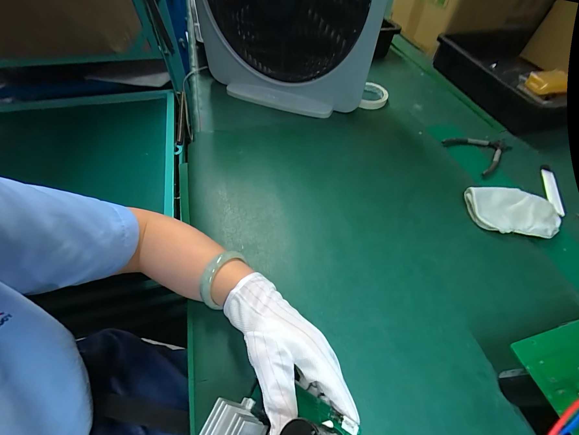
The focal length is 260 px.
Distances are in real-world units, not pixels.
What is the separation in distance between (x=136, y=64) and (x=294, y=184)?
2.101ft

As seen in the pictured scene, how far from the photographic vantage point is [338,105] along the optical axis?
0.62 m

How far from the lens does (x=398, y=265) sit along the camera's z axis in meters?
0.38

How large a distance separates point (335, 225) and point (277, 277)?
0.429 feet

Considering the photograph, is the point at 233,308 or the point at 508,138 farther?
the point at 508,138

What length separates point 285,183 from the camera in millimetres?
462

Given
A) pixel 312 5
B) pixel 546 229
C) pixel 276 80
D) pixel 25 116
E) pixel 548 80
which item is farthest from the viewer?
pixel 25 116

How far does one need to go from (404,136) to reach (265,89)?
32.1 centimetres

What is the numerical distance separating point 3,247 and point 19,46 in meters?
0.69

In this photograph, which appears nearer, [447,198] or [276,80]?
[447,198]

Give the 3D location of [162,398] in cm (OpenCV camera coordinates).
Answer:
(-16.6, 23.7, 33.9)

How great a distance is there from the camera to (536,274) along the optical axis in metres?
0.37

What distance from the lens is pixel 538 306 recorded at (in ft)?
1.12

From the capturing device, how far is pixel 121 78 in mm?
763

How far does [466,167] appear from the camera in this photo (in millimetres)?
496

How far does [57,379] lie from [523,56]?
128.9cm

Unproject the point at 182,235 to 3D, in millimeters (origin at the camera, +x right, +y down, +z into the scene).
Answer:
(-133, 22, 320)

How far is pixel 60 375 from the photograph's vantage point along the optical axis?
240 mm

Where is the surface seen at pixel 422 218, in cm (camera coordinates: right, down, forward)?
(22.2, 0.2, 43.3)

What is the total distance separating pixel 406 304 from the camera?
13.53 inches

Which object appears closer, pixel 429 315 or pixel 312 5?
pixel 429 315

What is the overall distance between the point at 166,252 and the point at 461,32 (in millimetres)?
988

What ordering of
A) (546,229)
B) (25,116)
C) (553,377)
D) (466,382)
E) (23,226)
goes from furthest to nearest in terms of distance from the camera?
1. (25,116)
2. (546,229)
3. (466,382)
4. (553,377)
5. (23,226)
